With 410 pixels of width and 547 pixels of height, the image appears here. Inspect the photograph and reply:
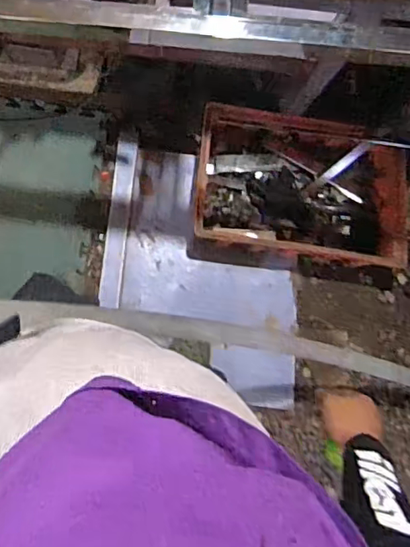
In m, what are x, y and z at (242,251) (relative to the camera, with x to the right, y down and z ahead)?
(0.098, -0.076, 1.537)

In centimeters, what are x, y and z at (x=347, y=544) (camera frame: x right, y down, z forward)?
(6.5, 12.2, 30.2)

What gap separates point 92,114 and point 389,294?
99.2 cm

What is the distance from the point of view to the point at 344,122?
4.675 ft

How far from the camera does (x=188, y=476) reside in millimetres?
315

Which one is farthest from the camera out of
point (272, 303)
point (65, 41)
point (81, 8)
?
point (272, 303)

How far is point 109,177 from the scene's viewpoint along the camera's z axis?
151.5cm

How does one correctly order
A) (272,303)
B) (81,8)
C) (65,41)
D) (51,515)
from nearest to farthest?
(51,515) < (81,8) < (65,41) < (272,303)

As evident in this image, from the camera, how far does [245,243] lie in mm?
1537

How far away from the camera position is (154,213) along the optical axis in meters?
1.535

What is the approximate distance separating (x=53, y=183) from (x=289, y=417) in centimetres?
89.4

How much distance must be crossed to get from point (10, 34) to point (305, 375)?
1.249 meters

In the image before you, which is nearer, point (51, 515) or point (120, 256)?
point (51, 515)

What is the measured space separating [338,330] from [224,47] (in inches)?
33.34

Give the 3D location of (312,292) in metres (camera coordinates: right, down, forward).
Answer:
(0.293, 0.031, 1.593)

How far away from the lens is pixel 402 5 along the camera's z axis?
0.808 metres

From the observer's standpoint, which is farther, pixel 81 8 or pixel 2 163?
pixel 2 163

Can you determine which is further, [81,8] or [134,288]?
[134,288]

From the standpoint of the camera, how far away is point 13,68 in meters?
1.391

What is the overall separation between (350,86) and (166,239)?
2.119ft

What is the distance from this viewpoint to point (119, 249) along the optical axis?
1.517 metres

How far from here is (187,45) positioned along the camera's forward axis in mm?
1368

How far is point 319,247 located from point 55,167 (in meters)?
0.799
